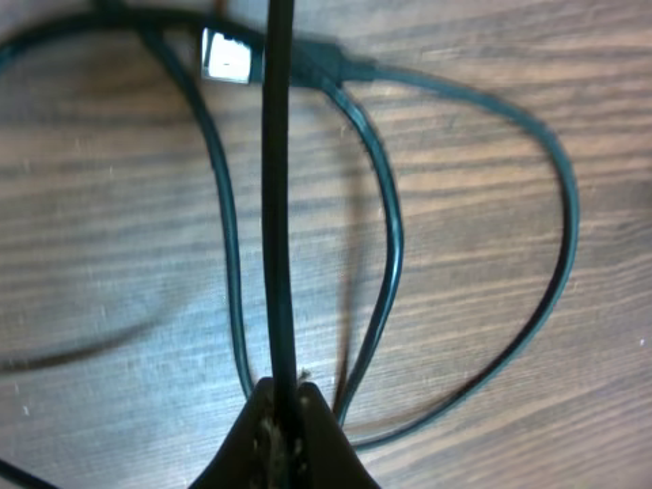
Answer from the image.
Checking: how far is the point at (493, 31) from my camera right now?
The z-distance from the camera to the point at (493, 31) is 138 mm.
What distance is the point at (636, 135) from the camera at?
In this image, the depth of the point at (636, 135) is roughly 171 mm.
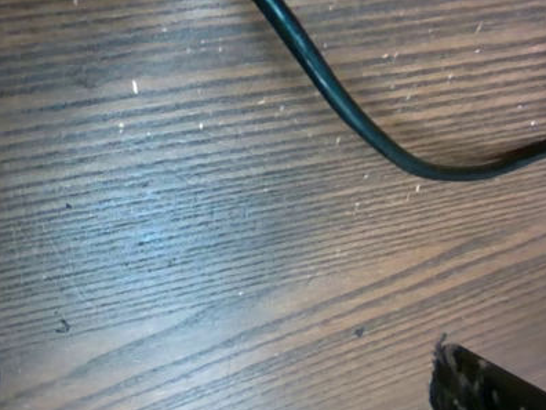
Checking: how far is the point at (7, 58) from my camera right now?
The z-distance from the camera to the point at (7, 58) is 90 mm.
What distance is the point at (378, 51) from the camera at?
In this image, the depth of the point at (378, 51) is roughly 122 mm.
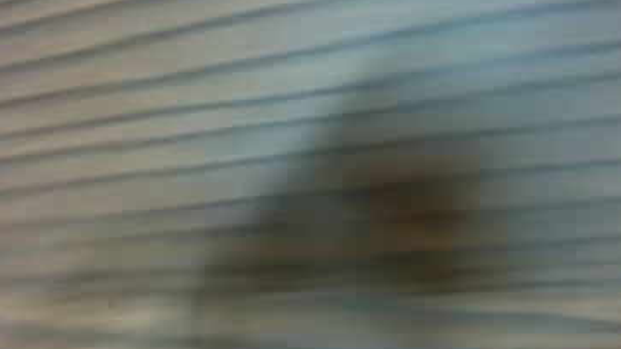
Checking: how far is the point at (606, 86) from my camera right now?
The z-distance from the camera to the point at (606, 86) is 117 mm.
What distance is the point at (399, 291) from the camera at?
In this image, the depth of the point at (399, 291) is roughly 126 mm.
